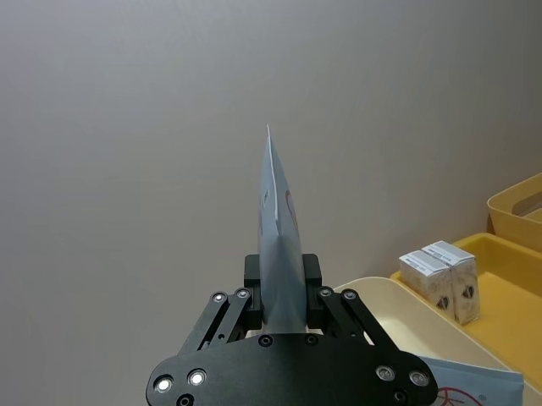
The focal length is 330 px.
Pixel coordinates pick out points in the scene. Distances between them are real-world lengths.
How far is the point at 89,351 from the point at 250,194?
0.973ft

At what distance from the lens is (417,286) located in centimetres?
45.1

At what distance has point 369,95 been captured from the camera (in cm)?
43.5

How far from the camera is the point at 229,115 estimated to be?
0.40m

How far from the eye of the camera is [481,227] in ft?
1.76

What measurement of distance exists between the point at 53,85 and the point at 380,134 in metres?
0.40

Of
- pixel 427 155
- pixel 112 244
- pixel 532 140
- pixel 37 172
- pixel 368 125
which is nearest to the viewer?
pixel 37 172

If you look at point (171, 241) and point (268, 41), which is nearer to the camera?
point (268, 41)

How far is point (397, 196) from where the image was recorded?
0.49 m

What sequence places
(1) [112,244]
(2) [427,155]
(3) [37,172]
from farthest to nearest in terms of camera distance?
1. (2) [427,155]
2. (1) [112,244]
3. (3) [37,172]

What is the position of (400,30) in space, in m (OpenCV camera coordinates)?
(0.167, -0.223, 0.422)

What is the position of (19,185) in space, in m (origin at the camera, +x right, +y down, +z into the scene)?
(-0.278, -0.021, 0.365)

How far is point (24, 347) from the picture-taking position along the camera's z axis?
0.41m

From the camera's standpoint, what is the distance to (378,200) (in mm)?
481

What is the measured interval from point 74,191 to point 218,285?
0.21 metres

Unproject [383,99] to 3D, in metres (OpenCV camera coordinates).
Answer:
(0.150, -0.140, 0.441)

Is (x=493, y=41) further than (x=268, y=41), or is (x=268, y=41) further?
(x=493, y=41)

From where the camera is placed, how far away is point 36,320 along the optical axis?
0.41m

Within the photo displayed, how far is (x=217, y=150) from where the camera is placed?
407 mm

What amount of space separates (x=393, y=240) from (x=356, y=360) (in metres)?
0.41

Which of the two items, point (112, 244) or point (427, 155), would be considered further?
point (427, 155)

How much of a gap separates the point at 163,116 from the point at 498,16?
0.47 metres

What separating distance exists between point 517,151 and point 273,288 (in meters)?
0.54
